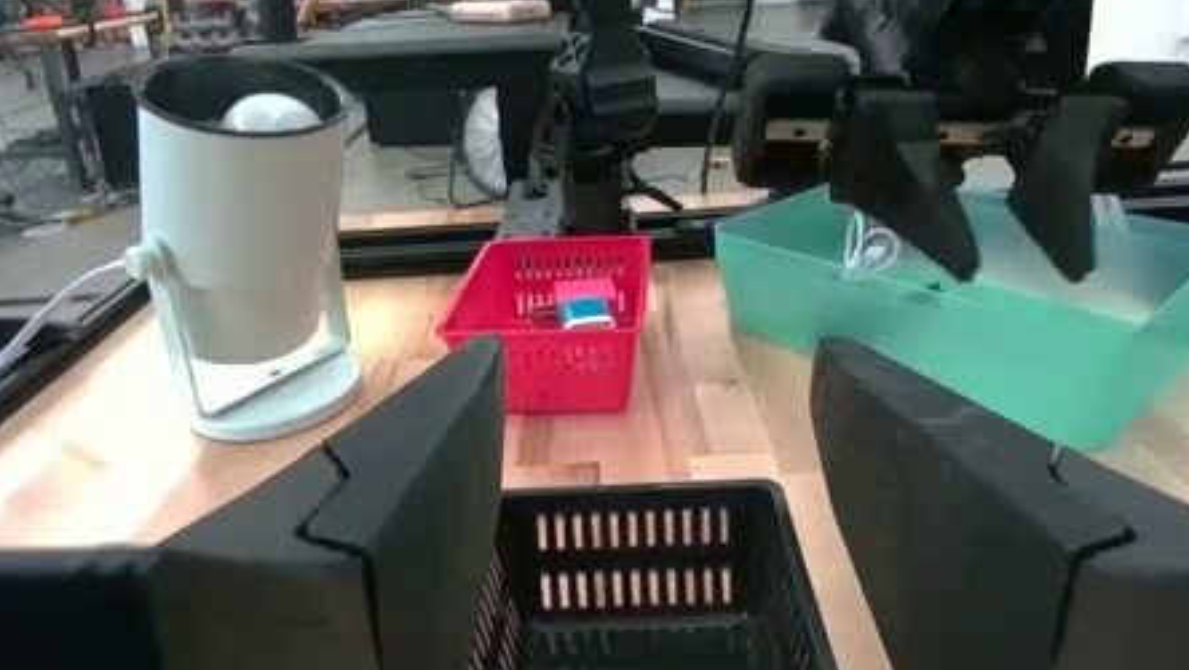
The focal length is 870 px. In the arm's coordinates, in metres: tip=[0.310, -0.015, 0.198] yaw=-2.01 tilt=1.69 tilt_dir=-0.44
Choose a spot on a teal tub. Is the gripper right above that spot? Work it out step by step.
Teal tub: at (1053, 349)
Spot straight below the gripper: below the picture
Offset right in the picture ≈ 0.206 m
Offset up in the picture ≈ 0.285 m
Picture right, in the arm's axes = (cos(yaw), sin(yaw)) = (cos(-2.01), sin(-2.01)) = (-0.425, -0.905)
Picture up, in the arm's axes = (-sin(yaw), cos(yaw)) = (0.905, -0.425)
Move = offset right * picture right + offset up * picture up = 0.206 * (-0.425, -0.905) + 0.285 * (0.905, -0.425) = (0.170, -0.308) m
New position = tip + move = (0.310, -0.015) + (0.170, -0.308) = (0.480, -0.323) m
Distance to move = sqrt(0.170^2 + (-0.308)^2) = 0.352 m
Lined up (within 0.02 m)? 0.352 >= 0.02, so no
